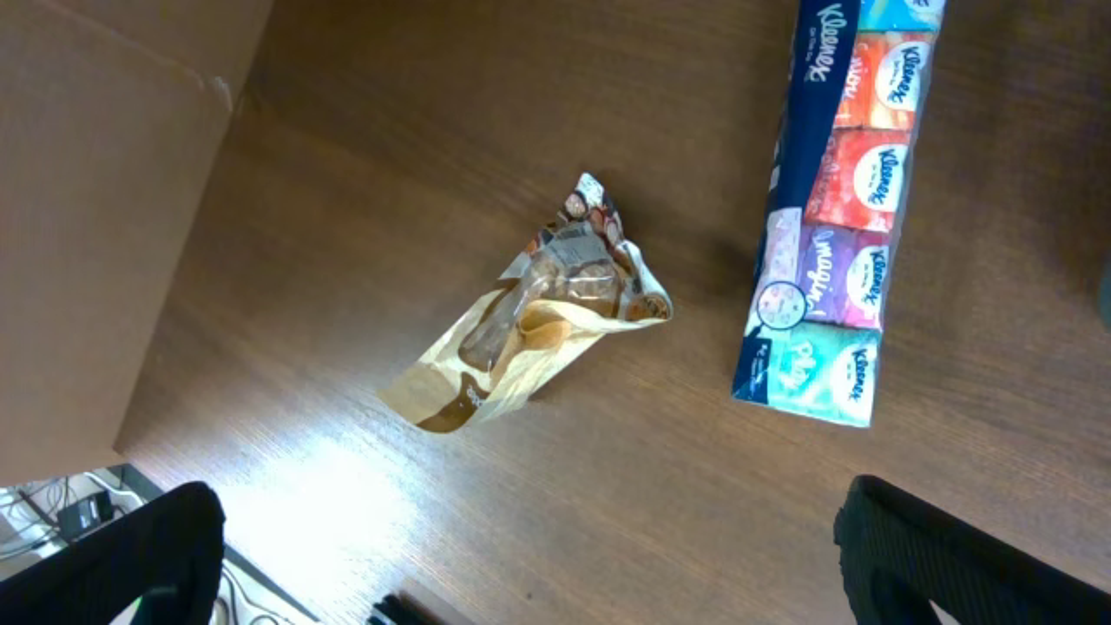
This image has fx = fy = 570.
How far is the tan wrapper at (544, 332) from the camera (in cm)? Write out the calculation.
Physical span ≈ 16.9 cm
Edge pixels: (456, 428), (630, 242)
Span in pixels = √((630 - 456)² + (428 - 242)²) = 255 px
Distance from the camera = focal length × physical span / span in pixels = 570 × 16.9 / 255 = 37.8 cm
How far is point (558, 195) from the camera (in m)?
0.425
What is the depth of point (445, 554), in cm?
44.4
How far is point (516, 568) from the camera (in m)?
0.423
